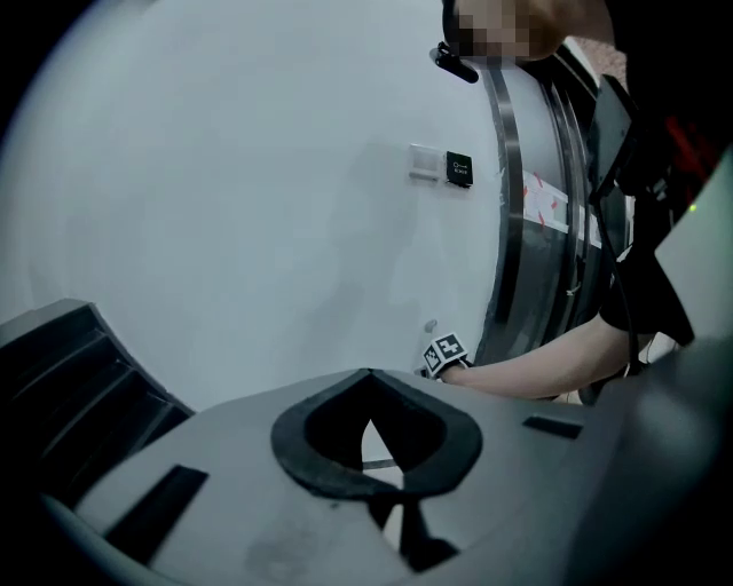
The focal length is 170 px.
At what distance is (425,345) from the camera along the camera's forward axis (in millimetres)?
524

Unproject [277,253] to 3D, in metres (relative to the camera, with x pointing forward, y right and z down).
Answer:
(0.400, -0.227, -0.096)

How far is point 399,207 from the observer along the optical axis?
1.334 ft

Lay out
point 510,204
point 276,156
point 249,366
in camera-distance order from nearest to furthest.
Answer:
point 276,156 → point 510,204 → point 249,366

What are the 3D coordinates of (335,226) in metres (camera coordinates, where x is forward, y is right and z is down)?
(0.401, -0.080, -0.160)

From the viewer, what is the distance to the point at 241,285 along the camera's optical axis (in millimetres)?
408

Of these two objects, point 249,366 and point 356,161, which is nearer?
point 356,161

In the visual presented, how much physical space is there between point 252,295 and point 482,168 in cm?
75.8

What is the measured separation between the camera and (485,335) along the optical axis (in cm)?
52.8

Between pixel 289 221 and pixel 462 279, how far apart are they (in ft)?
1.65

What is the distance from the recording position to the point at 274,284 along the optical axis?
0.42 m

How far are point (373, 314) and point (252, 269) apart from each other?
349 mm

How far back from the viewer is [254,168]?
1.084ft

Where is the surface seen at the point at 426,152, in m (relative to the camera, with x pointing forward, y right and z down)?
(0.370, 0.154, -0.368)

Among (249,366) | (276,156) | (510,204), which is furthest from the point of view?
(249,366)

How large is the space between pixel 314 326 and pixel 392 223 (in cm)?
34.6

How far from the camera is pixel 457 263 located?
0.47 metres

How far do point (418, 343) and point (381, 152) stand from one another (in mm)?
551

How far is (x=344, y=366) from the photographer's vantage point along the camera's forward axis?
50.9 cm

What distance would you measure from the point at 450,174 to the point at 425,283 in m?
0.31

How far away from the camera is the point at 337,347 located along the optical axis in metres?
0.49

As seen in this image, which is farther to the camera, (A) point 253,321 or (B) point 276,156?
(A) point 253,321
